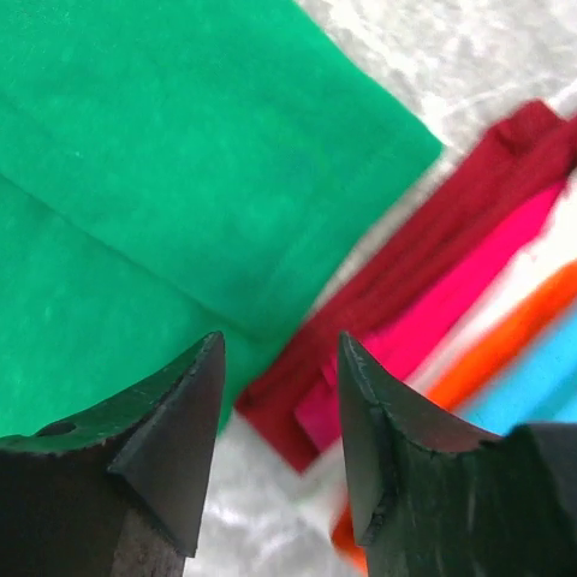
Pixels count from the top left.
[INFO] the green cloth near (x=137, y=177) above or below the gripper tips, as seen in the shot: above
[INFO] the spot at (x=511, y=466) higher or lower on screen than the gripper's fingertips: lower
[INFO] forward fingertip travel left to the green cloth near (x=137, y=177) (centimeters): 4.7
